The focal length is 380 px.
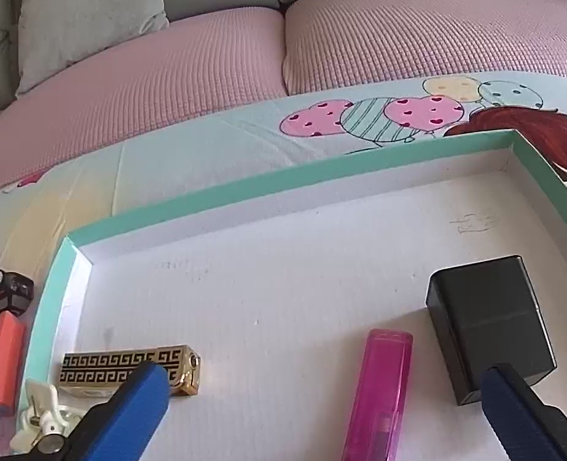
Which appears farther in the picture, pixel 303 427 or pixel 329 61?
pixel 329 61

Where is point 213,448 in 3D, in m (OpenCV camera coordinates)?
(-0.033, 0.094, 0.143)

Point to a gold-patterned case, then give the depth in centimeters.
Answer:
(119,367), 16.2 centimeters

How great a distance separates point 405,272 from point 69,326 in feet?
0.650

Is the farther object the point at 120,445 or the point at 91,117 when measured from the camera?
the point at 91,117

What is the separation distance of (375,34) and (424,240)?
0.349 metres

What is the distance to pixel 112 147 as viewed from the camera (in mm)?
362

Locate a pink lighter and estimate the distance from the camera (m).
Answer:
(371, 423), 0.128 m

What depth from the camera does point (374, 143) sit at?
252 millimetres

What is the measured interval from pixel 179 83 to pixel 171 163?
0.210m

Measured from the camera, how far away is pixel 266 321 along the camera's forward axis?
7.09 inches

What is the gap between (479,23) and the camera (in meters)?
0.410

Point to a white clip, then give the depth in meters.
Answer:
(39, 417), 0.123 meters

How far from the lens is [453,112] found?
10.45 inches

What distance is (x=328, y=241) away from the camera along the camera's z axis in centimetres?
20.4

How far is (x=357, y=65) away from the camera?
15.80 inches

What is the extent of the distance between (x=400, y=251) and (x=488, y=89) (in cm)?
20.6

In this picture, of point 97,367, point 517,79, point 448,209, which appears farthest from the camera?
point 517,79

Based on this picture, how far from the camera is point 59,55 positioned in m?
0.670

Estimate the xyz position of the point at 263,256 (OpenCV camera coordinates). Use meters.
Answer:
(-0.011, 0.014, 0.208)

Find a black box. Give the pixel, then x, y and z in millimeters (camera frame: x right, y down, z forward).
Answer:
[491, 324], at (77, 35, 122)
